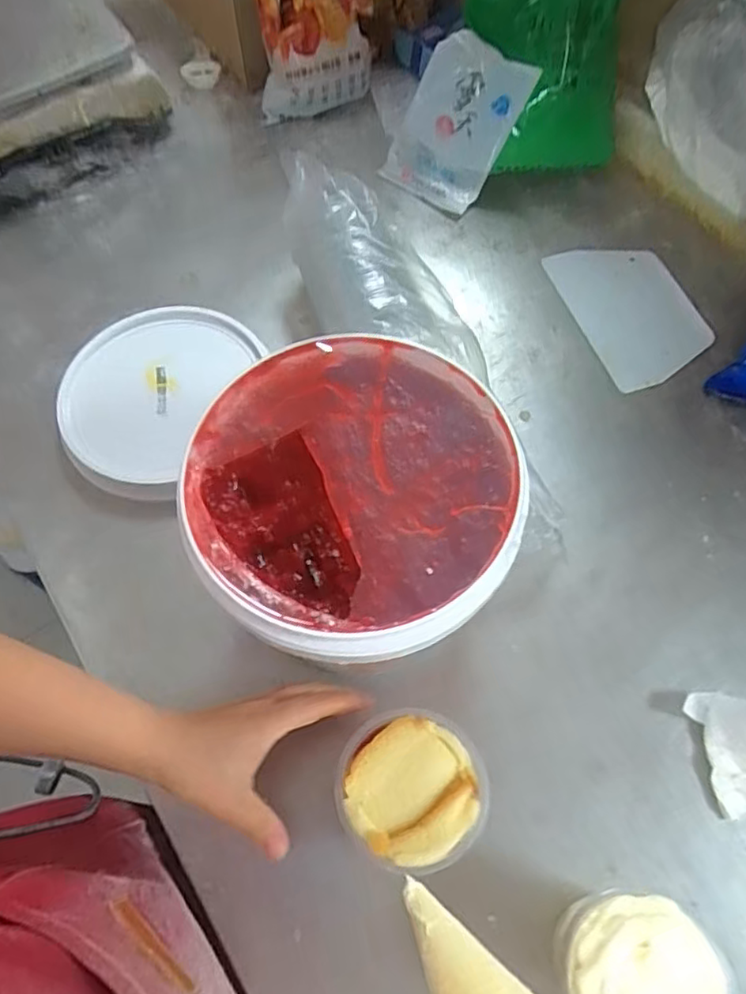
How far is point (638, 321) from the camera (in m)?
0.664
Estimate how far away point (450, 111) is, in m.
0.691
